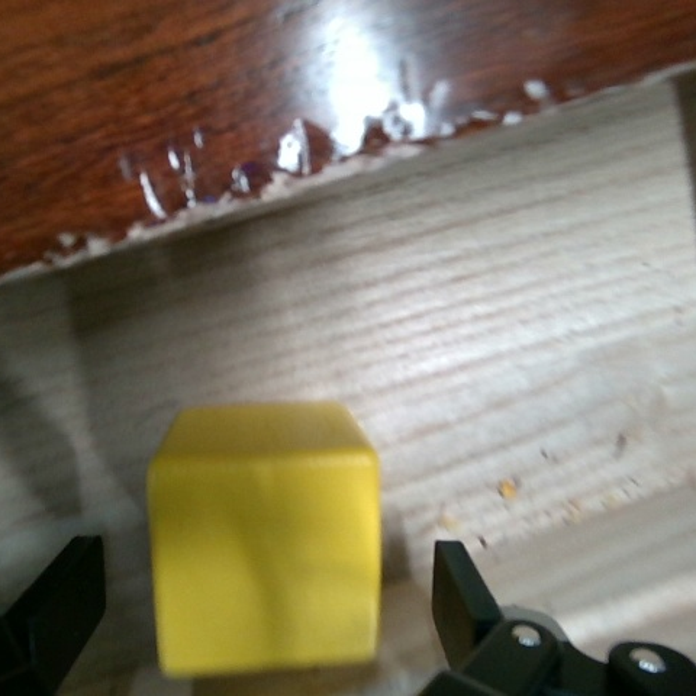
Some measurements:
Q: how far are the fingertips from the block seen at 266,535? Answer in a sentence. Distance from the claw tips to the block seen at 266,535 is estimated at 5 centimeters.
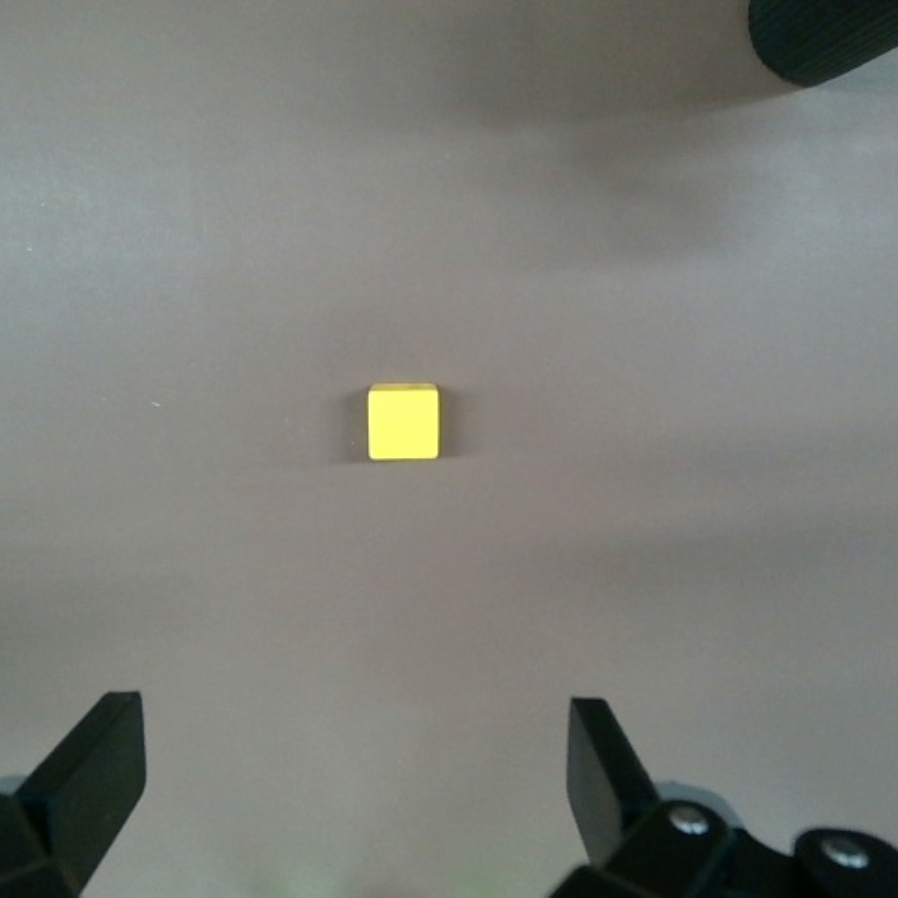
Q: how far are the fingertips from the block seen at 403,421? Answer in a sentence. Distance from the claw tips to the block seen at 403,421 is estimated at 36 centimeters.
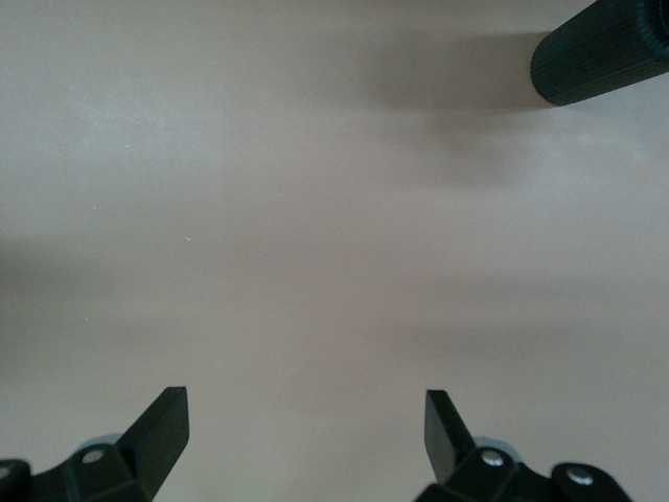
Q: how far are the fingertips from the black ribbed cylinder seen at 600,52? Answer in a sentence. Distance from the claw tips to the black ribbed cylinder seen at 600,52 is estimated at 43 centimeters.
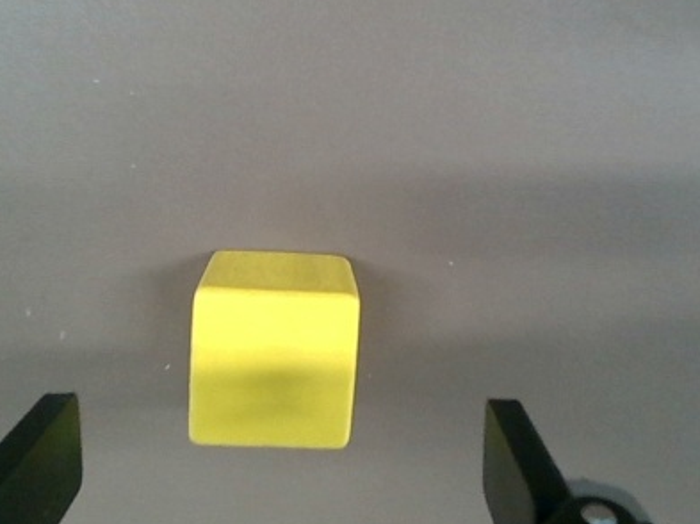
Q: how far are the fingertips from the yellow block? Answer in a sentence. Distance from the claw tips to the yellow block is estimated at 4 centimeters.
